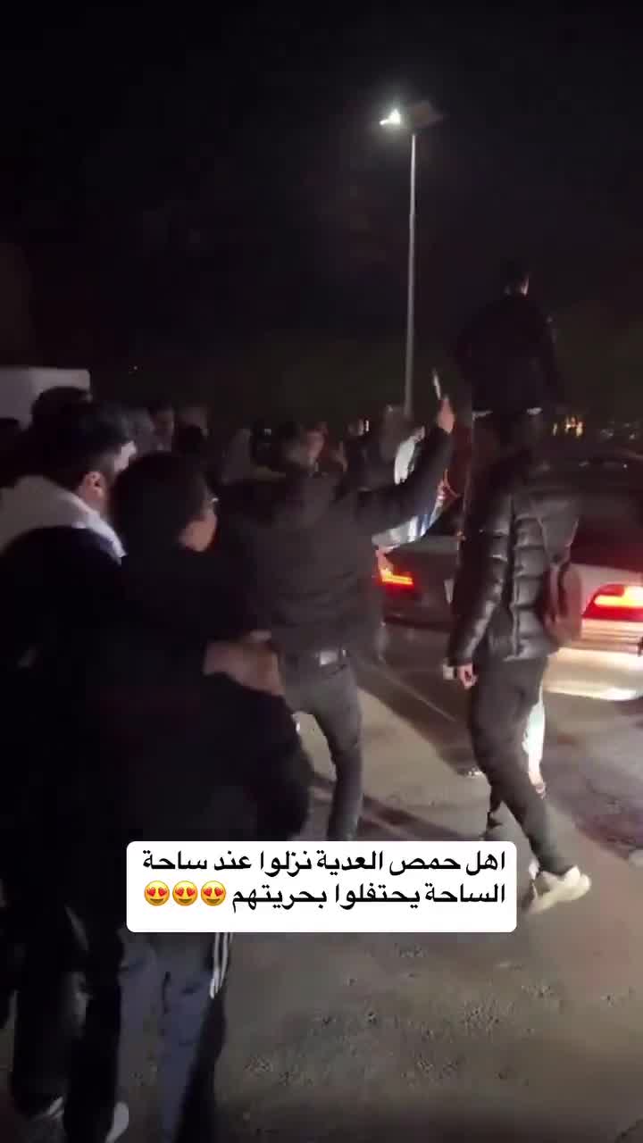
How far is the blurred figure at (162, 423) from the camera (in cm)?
792.2
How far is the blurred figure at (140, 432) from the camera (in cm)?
717.6
